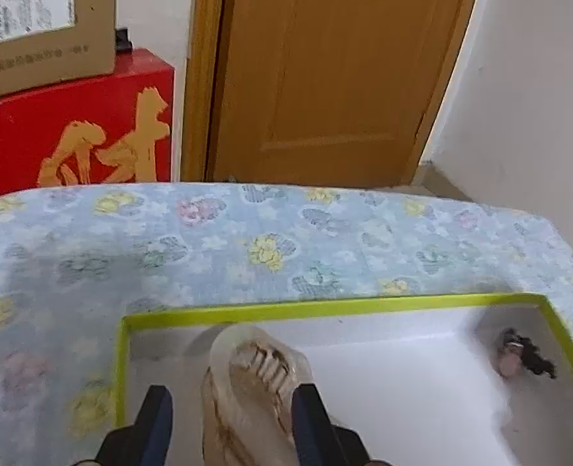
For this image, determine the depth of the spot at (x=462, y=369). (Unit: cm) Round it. I'd say 22 cm.
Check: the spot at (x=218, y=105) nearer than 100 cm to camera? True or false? True.
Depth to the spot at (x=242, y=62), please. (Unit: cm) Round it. Estimated at 81 cm.
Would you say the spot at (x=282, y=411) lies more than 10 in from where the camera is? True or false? False.
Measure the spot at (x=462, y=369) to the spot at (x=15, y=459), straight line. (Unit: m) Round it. Looks like 0.25 m.
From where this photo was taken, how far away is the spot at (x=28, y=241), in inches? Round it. That's 9 in.
